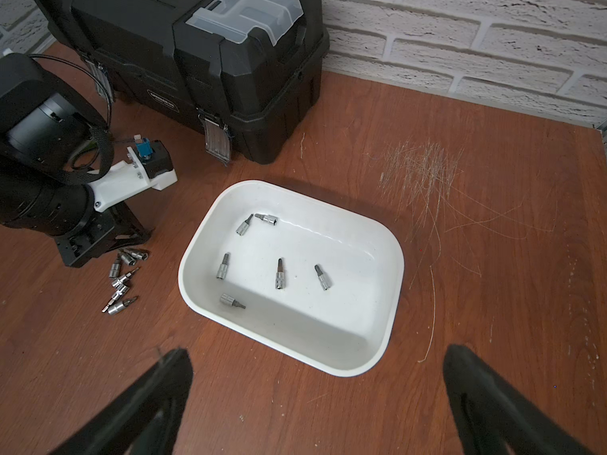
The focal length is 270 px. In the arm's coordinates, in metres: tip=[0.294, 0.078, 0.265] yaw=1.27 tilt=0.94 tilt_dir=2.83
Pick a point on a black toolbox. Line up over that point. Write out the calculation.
Black toolbox: pixel (210, 47)
Where the gripper would land: (318, 361)
Error right in the image ≈ -0.125 m
Error up in the image ≈ 0.296 m
Image right, in the arm's axes = (cos(yaw), sin(yaw)) = (cos(1.27), sin(1.27)) = (0.296, 0.955)
Image up, in the arm's axes = (-sin(yaw), cos(yaw)) = (-0.955, 0.296)
Move = error right × image right + error up × image up = -0.125 × (0.296, 0.955) + 0.296 × (-0.955, 0.296) = (-0.320, -0.032) m
Target = tip + move = (0.294, 0.078) + (-0.320, -0.032) = (-0.026, 0.046) m
Length of the move = √((-0.320)² + (-0.032)²) = 0.322 m
Lined up already (within 0.02 m)? 0.322 ≥ 0.02, so no
